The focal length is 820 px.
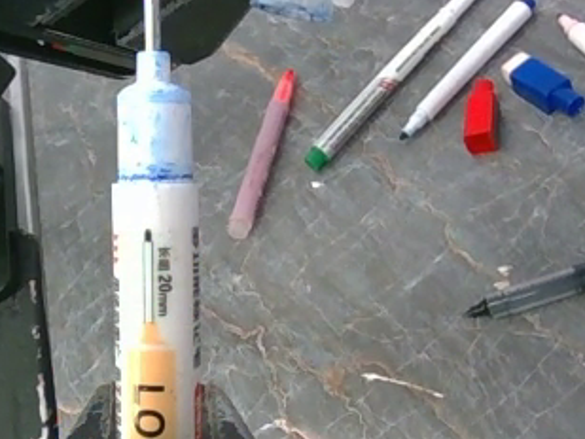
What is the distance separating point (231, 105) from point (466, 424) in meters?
0.239

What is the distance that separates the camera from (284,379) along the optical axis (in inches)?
13.37

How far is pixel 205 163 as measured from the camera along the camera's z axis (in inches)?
17.60

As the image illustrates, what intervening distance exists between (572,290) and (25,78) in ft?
1.425

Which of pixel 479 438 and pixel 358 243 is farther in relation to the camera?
pixel 358 243

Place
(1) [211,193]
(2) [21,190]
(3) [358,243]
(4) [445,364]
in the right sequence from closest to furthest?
(4) [445,364] → (3) [358,243] → (1) [211,193] → (2) [21,190]

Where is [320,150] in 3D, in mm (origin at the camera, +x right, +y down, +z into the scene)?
(12, -32, 400)

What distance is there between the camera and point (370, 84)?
0.412 meters

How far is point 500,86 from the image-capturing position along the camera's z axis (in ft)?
1.265

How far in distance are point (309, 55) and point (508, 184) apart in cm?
15.4

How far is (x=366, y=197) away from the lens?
1.247 ft

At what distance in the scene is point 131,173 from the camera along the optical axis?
102 mm

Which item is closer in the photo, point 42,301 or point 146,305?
point 146,305

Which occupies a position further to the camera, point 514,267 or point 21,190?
point 21,190

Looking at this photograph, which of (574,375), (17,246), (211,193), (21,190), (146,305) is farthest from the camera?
(21,190)

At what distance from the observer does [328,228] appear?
38.0 centimetres

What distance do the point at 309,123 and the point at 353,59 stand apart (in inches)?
1.71

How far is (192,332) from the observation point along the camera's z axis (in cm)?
10.5

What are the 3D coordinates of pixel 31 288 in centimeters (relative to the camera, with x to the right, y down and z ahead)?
(-14.8, 3.9, 44.8)

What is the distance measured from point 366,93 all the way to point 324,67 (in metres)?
0.048

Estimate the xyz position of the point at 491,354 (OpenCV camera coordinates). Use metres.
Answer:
(0.071, 0.050, 0.308)

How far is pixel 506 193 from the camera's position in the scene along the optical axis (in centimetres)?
34.9

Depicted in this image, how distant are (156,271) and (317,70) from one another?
1.178 ft
